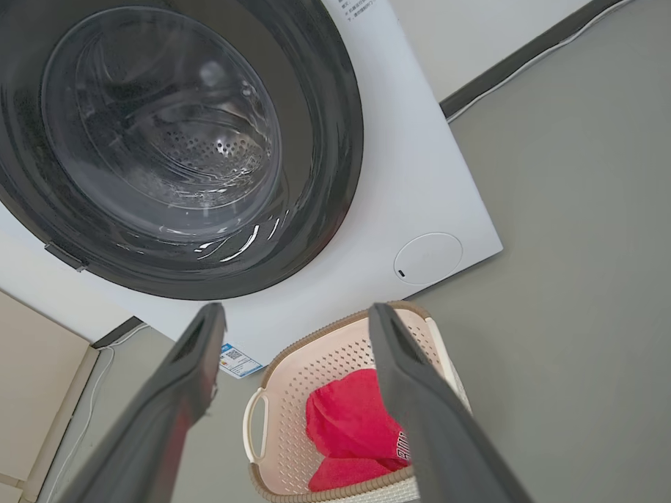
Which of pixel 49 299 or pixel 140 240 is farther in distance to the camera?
pixel 49 299

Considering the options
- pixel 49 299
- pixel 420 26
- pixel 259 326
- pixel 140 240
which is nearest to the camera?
pixel 140 240

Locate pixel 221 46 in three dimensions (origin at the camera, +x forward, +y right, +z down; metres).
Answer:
(0.413, -0.129, -0.231)

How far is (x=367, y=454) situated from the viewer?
47.3cm

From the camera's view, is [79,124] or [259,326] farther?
[259,326]

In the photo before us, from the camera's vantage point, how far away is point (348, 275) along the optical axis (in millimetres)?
645

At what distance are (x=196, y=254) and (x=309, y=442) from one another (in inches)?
14.42

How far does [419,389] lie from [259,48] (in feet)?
1.394

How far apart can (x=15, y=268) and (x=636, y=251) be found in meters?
1.803

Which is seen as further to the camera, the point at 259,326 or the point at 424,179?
the point at 259,326

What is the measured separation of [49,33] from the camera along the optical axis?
36.7 cm

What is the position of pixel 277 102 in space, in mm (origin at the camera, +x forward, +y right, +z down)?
(447, -71, -180)

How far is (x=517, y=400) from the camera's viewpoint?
50.3cm

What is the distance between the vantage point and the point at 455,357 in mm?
594

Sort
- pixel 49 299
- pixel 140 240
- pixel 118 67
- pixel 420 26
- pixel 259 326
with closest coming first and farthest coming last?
pixel 118 67 → pixel 140 240 → pixel 259 326 → pixel 420 26 → pixel 49 299

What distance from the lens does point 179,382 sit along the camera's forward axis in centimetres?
7.4

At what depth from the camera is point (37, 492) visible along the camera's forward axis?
1082 mm

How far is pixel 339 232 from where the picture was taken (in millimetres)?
584

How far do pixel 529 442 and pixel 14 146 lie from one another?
2.458ft

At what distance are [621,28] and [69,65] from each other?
117.3cm

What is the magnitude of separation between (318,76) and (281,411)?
0.494 meters

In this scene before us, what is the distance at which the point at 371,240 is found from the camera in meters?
0.606

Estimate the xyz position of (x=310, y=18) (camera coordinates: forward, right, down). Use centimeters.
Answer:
(38.0, -2.6, -23.3)
